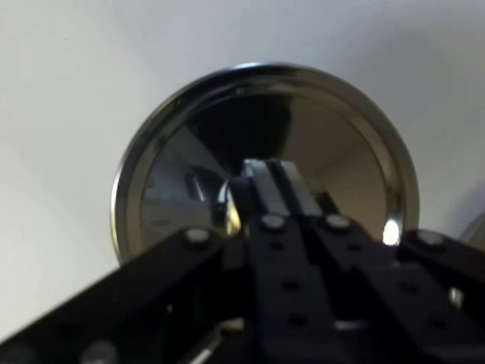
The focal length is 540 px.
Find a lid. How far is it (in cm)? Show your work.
Pixel: (264, 110)
Opposite edges: (120, 167), (406, 148)
Size in pixels = √((406 - 120)² + (167 - 148)²) = 287 px
Real size ≈ 9.9 cm
Depth = focal length · real size / size in pixels = 540 · 9.9 / 287 = 18.6 cm
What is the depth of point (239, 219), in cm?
15.2
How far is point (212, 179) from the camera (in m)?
0.190
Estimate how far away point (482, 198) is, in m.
0.238
